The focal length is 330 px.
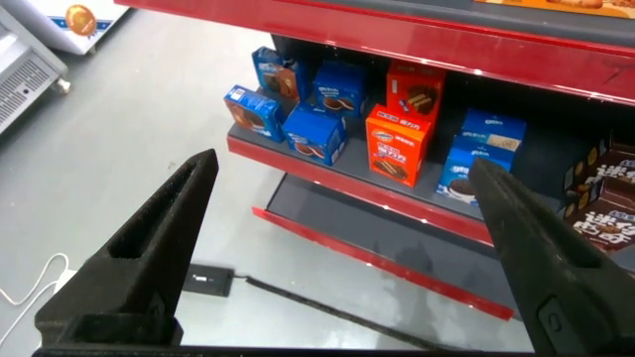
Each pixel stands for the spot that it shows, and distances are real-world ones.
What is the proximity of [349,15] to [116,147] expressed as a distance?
1.65 metres

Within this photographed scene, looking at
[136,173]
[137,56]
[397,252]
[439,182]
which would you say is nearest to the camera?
[439,182]

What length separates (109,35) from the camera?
2012mm

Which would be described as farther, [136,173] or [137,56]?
[137,56]

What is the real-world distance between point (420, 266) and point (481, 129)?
579 mm

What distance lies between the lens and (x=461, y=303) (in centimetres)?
99.9

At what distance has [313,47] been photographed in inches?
30.80

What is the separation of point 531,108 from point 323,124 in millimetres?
444

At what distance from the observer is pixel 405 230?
1076 mm

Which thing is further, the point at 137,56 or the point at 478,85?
the point at 137,56

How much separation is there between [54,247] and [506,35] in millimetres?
1809

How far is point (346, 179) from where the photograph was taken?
0.72 metres

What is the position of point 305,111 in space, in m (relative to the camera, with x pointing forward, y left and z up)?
(0.698, 0.026, 0.154)

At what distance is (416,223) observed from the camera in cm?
107.5

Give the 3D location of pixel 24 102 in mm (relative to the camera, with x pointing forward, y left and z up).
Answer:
(1731, 1580, 435)

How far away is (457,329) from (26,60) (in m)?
2.32

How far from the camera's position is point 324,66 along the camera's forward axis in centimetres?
74.7

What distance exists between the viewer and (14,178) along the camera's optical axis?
5.401ft

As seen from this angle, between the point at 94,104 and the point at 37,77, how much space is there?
324mm

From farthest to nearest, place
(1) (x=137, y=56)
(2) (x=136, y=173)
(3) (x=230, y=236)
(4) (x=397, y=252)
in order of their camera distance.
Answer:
(1) (x=137, y=56) → (2) (x=136, y=173) → (3) (x=230, y=236) → (4) (x=397, y=252)

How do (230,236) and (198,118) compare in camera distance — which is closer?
(230,236)

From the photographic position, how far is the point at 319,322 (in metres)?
1.07

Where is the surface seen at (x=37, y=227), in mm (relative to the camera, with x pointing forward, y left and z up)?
(1489, 1299, -205)
